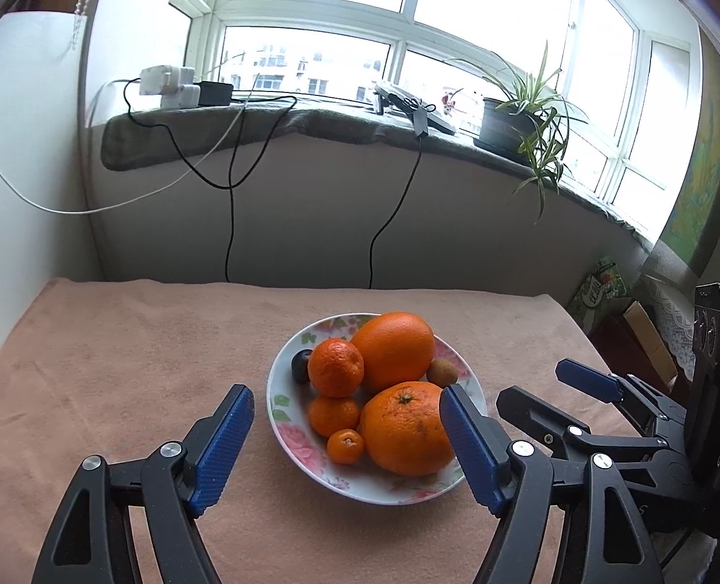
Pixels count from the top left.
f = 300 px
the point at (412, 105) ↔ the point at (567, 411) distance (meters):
0.55
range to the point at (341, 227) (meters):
0.46
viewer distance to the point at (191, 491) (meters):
0.06
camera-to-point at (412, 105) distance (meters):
0.48
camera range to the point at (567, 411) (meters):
0.27
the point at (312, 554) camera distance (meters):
0.14
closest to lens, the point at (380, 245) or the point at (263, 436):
point at (263, 436)
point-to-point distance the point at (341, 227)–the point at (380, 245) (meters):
0.08
